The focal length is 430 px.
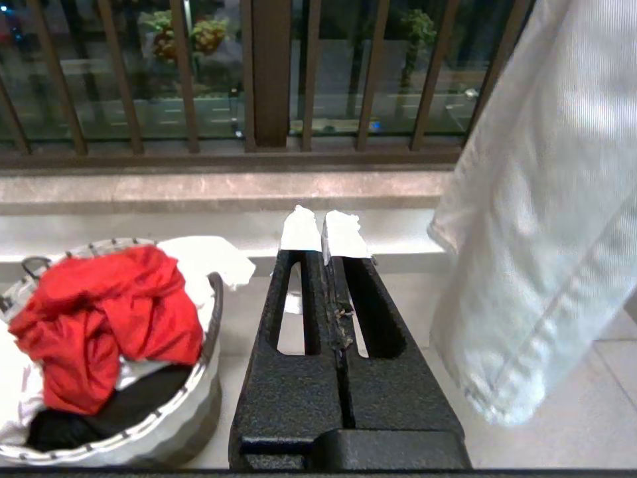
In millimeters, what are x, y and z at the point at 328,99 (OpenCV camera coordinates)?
(19, -297, 922)

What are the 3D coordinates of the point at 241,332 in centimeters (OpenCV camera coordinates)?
(-18.2, 22.0, 99.4)

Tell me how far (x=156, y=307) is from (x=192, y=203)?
40.5 centimetres

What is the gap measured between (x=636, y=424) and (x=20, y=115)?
1436mm

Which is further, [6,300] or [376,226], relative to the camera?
[376,226]

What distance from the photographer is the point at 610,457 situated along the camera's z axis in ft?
2.80

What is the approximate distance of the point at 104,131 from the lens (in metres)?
0.92

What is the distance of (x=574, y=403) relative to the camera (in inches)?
36.32

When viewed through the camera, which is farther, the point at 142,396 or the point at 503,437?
the point at 503,437

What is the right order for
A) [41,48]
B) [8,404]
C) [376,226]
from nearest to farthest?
[8,404]
[41,48]
[376,226]

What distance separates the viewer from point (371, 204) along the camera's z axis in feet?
3.17

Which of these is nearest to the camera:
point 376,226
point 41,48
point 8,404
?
point 8,404

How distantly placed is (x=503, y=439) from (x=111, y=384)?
730 mm

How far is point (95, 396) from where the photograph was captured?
0.51m

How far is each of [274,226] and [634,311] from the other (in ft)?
2.90

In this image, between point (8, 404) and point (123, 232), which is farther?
point (123, 232)

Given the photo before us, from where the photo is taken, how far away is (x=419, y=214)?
103.7cm

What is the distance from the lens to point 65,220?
3.082 ft

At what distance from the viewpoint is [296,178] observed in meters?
0.98

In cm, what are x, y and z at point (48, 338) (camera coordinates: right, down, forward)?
(-33.1, 12.3, 49.7)

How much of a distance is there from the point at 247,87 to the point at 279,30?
0.13 meters

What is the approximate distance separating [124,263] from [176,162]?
0.44m

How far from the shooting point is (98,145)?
0.94m
